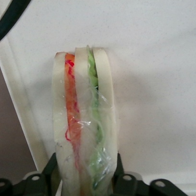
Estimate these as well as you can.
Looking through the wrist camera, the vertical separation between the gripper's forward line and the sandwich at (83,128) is 3.9cm up.
